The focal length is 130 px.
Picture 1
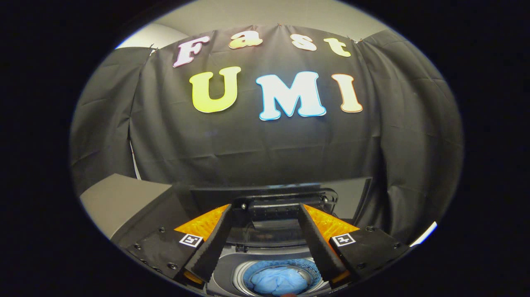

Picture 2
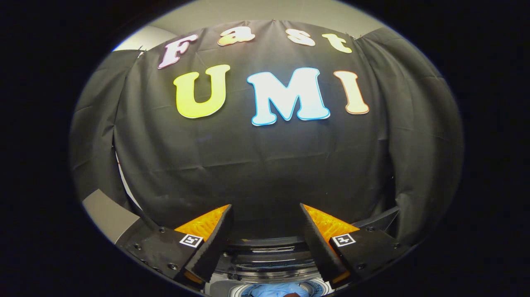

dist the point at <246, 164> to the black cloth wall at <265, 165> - 8.8cm
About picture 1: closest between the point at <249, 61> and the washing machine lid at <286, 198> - the washing machine lid at <286, 198>
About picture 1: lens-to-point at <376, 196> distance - 63.3cm
